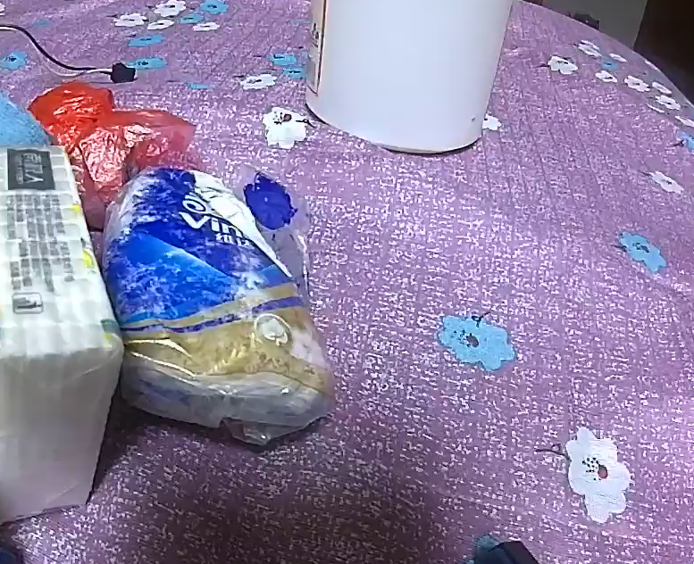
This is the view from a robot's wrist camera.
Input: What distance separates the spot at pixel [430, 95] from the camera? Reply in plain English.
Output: Looks like 21.7 cm.
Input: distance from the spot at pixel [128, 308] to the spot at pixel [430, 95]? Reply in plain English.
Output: About 16.1 cm apart.
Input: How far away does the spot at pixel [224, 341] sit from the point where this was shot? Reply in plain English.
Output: It's 10.5 cm away.
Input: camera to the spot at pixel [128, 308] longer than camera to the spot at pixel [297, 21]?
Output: No
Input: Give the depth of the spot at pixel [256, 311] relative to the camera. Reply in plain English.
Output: The camera is 11.1 cm from the spot at pixel [256, 311].
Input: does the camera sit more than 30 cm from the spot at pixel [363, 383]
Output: No
